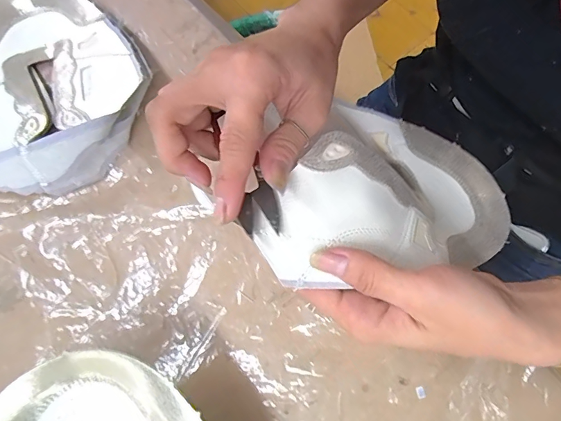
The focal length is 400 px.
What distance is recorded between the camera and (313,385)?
289 mm

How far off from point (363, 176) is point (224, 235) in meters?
0.138

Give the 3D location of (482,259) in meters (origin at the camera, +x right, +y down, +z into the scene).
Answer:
(0.134, 0.033, 0.250)

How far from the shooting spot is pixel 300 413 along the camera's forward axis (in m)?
0.285

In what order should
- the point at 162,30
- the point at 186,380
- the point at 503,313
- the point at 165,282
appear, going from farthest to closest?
the point at 162,30 → the point at 165,282 → the point at 186,380 → the point at 503,313

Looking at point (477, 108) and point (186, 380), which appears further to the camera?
point (477, 108)

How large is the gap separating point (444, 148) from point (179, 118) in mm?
207

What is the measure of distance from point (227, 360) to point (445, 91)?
30.5 cm

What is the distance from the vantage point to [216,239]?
0.329m

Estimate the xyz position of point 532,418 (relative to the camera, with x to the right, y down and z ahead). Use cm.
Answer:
(17.1, 14.1, 25.5)

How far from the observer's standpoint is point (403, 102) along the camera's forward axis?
39.2 cm

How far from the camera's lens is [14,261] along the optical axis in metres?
0.346

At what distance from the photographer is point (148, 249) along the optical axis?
0.336m

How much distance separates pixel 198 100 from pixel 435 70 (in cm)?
27.1

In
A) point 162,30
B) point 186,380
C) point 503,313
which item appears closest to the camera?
point 503,313

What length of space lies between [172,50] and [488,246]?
0.329 meters

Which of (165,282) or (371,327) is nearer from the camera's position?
(371,327)

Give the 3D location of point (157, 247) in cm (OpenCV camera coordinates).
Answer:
(-9.4, 2.9, 33.5)

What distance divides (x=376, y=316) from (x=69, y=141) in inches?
10.13

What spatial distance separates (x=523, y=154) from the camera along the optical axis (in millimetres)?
321

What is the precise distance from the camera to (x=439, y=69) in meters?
0.377

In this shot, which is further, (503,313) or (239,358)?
(239,358)

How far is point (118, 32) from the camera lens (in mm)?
374
